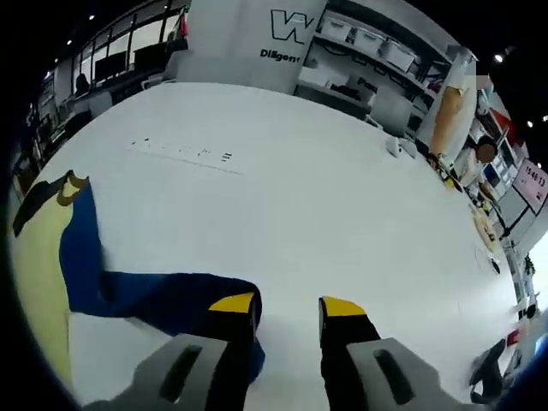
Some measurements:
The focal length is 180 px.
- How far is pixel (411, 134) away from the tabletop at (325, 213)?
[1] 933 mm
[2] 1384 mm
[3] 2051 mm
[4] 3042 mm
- 3
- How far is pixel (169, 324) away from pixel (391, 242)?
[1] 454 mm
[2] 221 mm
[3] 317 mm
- 3
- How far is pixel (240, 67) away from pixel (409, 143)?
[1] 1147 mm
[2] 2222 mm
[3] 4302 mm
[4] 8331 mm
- 2
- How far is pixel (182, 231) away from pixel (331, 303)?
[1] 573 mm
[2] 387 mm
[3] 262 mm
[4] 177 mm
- 4
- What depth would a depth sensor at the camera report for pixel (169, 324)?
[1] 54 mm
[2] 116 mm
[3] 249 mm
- 2
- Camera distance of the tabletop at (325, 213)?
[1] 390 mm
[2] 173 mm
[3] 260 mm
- 3
